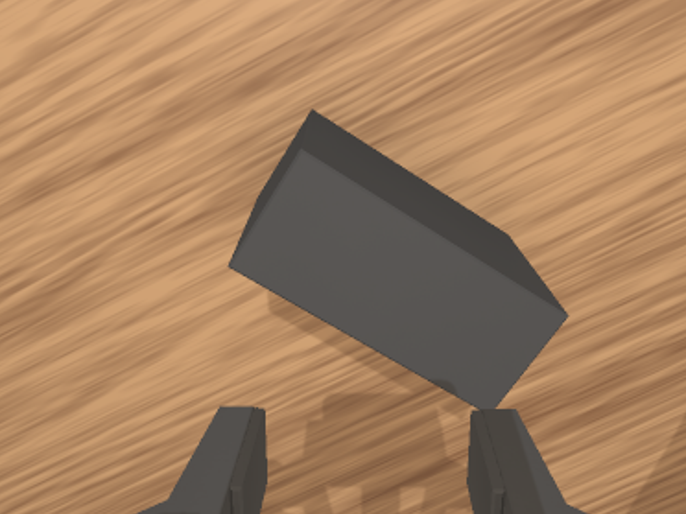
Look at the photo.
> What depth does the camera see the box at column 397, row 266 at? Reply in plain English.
The camera is 20.5 centimetres from the box at column 397, row 266.
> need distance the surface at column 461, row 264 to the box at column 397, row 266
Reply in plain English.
~1.9 centimetres
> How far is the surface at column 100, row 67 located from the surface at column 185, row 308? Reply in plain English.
~10.0 centimetres
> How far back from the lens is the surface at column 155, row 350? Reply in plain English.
It's roughly 30.6 centimetres from the lens.
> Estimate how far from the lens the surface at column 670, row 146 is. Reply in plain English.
27.8 centimetres, roughly.
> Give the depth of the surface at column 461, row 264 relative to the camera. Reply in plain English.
I'd say 20.5 centimetres.
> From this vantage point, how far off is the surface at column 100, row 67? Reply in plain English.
About 26.8 centimetres from the camera.
